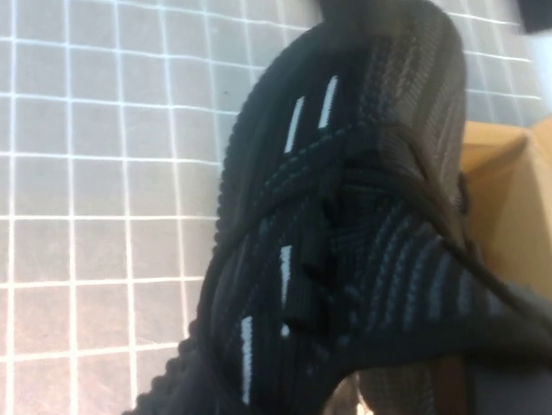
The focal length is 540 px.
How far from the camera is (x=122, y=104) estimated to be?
1.443ft

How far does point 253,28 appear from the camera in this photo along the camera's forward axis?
516 mm

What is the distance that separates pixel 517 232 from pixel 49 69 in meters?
0.380

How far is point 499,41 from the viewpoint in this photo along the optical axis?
0.650 meters

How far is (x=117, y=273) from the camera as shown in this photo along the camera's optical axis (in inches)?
15.55

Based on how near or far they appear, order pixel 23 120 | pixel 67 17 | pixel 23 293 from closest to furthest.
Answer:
pixel 23 293, pixel 23 120, pixel 67 17

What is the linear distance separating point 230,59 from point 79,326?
10.43 inches

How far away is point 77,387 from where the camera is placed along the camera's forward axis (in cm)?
36.1

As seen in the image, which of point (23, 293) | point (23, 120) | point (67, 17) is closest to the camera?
point (23, 293)

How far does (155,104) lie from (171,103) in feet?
0.046

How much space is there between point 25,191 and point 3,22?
141 millimetres

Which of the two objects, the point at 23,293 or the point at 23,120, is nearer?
the point at 23,293

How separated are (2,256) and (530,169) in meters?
0.385

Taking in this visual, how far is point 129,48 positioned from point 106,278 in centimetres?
19.7

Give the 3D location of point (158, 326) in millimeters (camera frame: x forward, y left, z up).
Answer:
(394, 86, -87)

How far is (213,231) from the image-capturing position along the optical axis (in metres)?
0.434

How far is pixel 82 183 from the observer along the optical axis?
407 millimetres

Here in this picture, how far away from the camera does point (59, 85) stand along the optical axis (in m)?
0.425

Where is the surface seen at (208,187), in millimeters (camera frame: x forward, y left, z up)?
(445, 56, 17)

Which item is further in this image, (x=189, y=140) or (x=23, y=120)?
(x=189, y=140)

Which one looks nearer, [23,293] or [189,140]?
[23,293]

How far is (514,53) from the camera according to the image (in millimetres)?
653

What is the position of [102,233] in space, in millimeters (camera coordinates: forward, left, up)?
(400, 129, -19)
